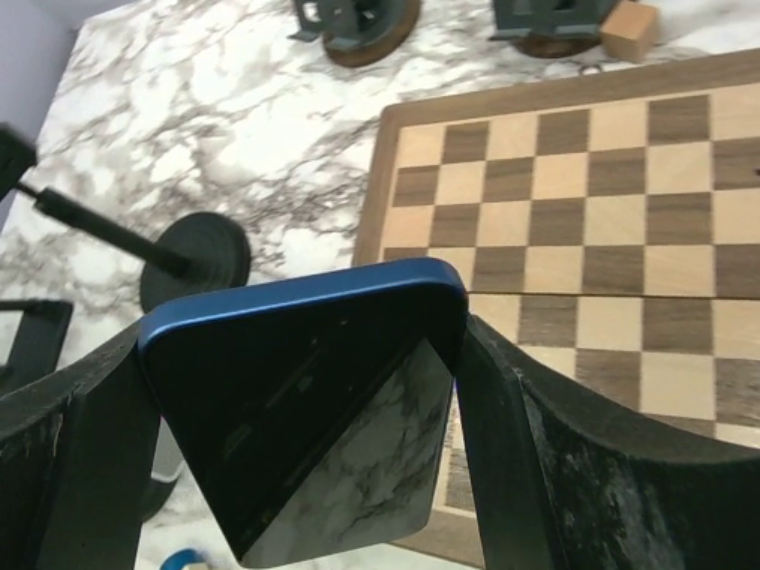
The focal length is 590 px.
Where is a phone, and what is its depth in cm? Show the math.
Location: (305, 389)
Edges: (175, 440), (450, 393)
Size in the image = √((450 − 175)² + (440 − 393)²) = 279 px
True size ≈ 6.6 cm
Distance from the camera = focal length × true size ÷ size in the image = 590 × 6.6 ÷ 279 = 14.0 cm
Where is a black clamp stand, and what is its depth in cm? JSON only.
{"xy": [365, 21], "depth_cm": 49.4}
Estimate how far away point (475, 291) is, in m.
0.344
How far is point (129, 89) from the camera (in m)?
0.668
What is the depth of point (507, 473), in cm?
10.1
